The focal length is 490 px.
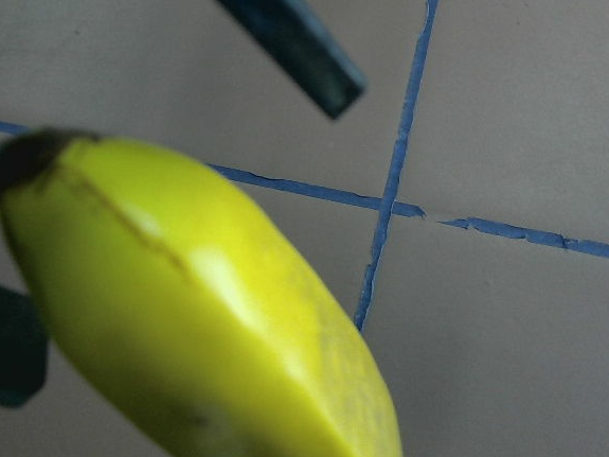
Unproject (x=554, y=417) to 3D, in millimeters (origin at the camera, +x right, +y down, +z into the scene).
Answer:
(159, 120, 312)

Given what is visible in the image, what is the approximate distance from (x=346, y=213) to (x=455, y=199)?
82 millimetres

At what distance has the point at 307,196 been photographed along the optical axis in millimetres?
382

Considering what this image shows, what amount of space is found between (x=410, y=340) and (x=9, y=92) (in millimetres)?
417

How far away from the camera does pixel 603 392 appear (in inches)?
12.33

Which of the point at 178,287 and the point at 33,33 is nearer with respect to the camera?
the point at 178,287

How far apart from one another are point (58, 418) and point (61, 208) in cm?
33.4

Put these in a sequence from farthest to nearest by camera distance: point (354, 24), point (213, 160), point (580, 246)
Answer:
1. point (354, 24)
2. point (213, 160)
3. point (580, 246)

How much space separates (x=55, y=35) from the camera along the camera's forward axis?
46.7 cm

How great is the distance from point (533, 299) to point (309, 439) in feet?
0.968

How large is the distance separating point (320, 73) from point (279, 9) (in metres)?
0.020

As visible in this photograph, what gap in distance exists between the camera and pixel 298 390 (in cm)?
8.6

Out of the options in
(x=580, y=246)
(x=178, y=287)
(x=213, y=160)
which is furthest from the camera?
(x=213, y=160)

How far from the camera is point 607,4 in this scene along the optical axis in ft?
1.341

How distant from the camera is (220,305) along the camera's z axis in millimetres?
79

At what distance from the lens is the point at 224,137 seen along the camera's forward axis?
0.408 meters

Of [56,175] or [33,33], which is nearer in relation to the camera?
[56,175]

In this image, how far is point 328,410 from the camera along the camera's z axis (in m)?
0.090

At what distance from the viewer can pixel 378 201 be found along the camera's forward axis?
0.373 meters

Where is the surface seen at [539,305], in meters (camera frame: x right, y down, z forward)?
(0.160, 0.053, 0.335)

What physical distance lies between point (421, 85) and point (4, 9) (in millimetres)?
419

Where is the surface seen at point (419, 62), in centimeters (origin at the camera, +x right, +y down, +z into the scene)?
(9.7, -13.9, 41.1)

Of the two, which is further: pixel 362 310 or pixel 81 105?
pixel 81 105
